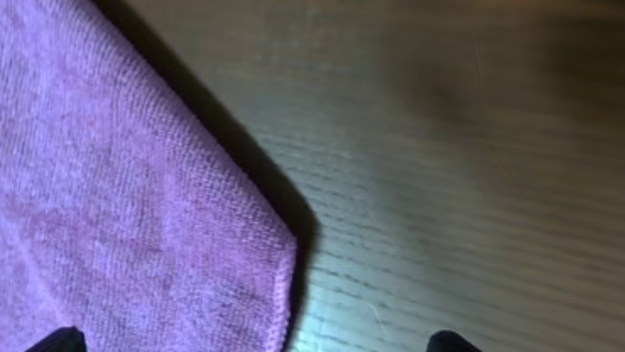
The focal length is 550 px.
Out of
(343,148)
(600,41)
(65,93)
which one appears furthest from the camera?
(65,93)

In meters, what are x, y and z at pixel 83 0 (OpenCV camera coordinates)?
(-0.082, -0.062, 0.187)

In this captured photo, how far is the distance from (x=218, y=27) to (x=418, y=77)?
2.58 inches

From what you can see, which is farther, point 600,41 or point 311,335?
point 311,335

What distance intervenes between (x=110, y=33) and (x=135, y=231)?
7.0cm

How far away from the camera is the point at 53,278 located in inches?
8.10

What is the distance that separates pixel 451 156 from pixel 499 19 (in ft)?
0.129

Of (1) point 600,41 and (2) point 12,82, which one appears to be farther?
(2) point 12,82

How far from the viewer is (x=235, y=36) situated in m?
0.175

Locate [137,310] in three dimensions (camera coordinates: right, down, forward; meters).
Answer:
(-0.064, 0.049, 0.196)

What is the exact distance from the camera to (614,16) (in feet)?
0.482

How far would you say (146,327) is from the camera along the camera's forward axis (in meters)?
0.196

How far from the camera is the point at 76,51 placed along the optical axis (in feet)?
0.617

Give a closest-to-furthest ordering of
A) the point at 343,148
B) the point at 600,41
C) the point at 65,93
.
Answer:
the point at 600,41, the point at 343,148, the point at 65,93

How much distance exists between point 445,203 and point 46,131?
145 mm

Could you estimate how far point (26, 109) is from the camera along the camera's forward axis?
19.9 centimetres

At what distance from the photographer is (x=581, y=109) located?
15.2 cm

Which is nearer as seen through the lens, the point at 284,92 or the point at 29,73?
the point at 284,92

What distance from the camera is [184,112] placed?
18.2 cm

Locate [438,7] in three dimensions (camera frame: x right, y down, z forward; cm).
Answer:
(3.5, -4.7, 15.8)

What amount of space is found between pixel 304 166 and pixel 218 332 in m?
0.064

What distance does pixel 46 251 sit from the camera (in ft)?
0.672

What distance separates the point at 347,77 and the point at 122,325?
4.81 inches
